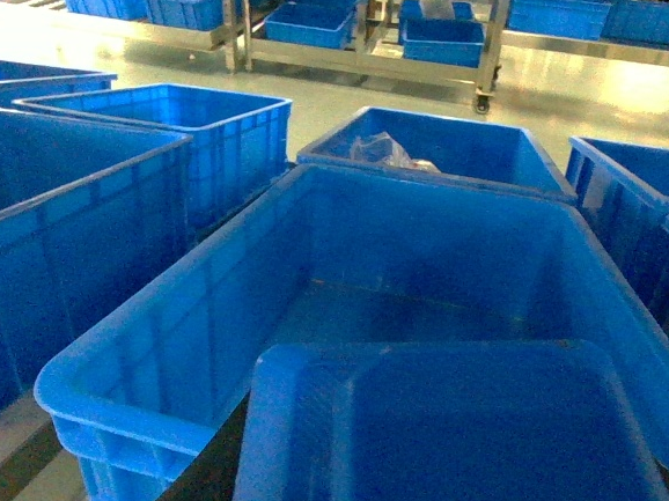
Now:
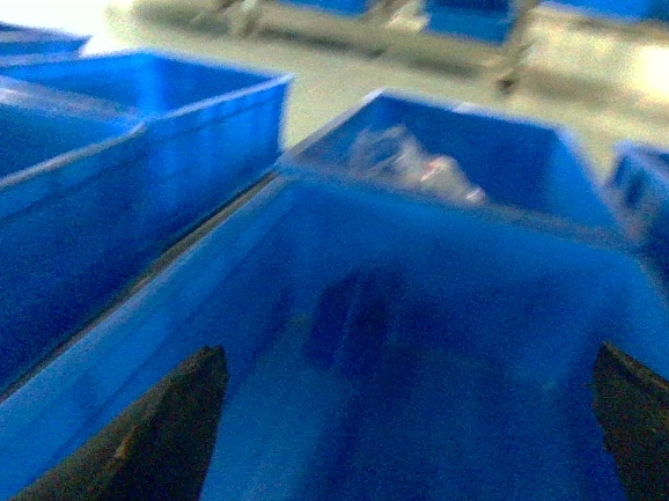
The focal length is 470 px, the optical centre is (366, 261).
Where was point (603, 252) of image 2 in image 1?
[545, 205]
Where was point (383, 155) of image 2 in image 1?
[375, 157]
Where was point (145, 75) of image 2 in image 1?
[169, 102]
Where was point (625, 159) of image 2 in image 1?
[576, 149]
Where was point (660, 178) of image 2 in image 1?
[600, 159]
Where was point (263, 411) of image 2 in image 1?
[298, 338]
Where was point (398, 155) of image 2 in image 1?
[387, 157]
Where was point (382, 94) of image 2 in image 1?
[372, 107]
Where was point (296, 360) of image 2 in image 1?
[319, 306]
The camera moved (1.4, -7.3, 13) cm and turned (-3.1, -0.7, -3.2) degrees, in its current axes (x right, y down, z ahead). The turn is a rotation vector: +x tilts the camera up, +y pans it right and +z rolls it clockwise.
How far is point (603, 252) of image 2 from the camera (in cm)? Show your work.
Match in image 1: (545, 205)
Lens distortion: small
Without the rotation = (545, 205) rotated by (3.1, 0.7, 3.2) degrees = (557, 189)
Disparity in y = 189 - 252 = -63 px
Pixels from centre = 189 - 261 = -72 px
Depth = (focal length * move down - pixels from centre * move ahead) / disparity = (470 * (-7.3) - (-72) * 13) / (-63) = (-3431 - (-936)) / (-63) = -2495 / (-63) = 39.6 cm
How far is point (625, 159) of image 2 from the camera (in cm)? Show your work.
Match in image 1: (576, 149)
Lens distortion: small
Without the rotation = (576, 149) rotated by (3.1, 0.7, 3.2) degrees = (593, 133)
Disparity in x = 593 - 625 = -32 px
Pixels from centre = 593 - 366 = 227 px
Depth = (focal length * move right - pixels from centre * move ahead) / disparity = (470 * 1.4 - 227 * 13) / (-32) = (658 - 2951) / (-32) = -2293 / (-32) = 71.7 cm
